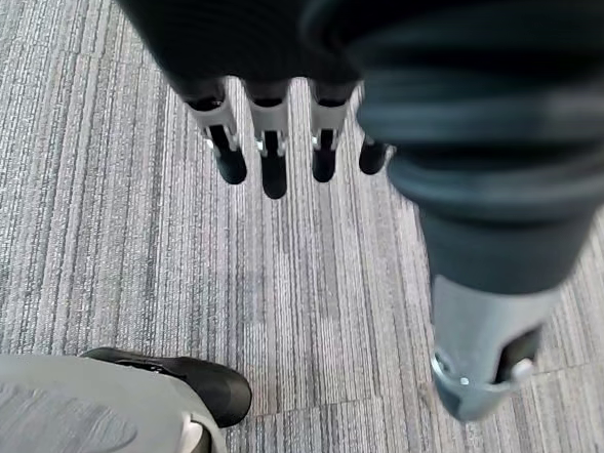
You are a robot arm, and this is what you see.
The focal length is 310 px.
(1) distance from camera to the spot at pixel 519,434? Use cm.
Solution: 47.5cm
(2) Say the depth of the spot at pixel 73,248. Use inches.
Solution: 13.8in
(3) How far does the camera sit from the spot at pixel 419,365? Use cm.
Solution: 44.8cm
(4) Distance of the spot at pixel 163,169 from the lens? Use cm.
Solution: 40.9cm
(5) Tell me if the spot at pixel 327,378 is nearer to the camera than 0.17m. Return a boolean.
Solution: false
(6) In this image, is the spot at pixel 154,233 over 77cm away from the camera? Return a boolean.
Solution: false
